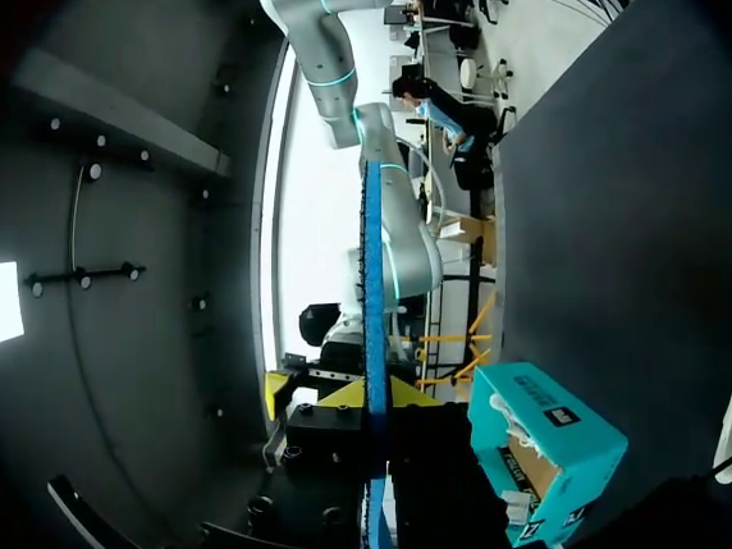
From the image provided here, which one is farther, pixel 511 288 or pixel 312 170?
pixel 312 170

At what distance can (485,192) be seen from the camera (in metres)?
2.757

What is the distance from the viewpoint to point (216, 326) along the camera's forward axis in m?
3.014

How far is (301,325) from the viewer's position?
2.198 meters

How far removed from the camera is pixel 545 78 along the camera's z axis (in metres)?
1.225

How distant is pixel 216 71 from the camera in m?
2.282

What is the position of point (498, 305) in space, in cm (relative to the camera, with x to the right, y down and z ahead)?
(44.5, 10.4, 83.1)

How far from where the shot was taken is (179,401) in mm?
2212

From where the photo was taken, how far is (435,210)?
246.5cm

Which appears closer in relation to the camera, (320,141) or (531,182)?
(531,182)

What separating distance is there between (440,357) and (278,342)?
2130 millimetres

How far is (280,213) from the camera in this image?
10.711 feet

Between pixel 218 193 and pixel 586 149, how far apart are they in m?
3.472

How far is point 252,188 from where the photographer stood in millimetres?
2914

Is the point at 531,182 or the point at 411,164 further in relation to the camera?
the point at 411,164

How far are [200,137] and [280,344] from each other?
2828 mm

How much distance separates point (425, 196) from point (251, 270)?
208.3 centimetres

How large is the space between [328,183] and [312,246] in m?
0.795

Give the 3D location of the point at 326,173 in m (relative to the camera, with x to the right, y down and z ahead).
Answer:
(-0.492, -1.251, 3.170)

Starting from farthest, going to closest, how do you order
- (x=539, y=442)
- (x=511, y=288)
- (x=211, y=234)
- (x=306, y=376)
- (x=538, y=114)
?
(x=211, y=234)
(x=511, y=288)
(x=538, y=114)
(x=539, y=442)
(x=306, y=376)

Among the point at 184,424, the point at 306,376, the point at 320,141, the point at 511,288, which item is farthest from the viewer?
the point at 320,141

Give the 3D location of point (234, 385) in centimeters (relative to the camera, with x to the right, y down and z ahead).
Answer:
(-175.8, 146.9, 307.9)

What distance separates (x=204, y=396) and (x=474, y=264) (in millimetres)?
3688
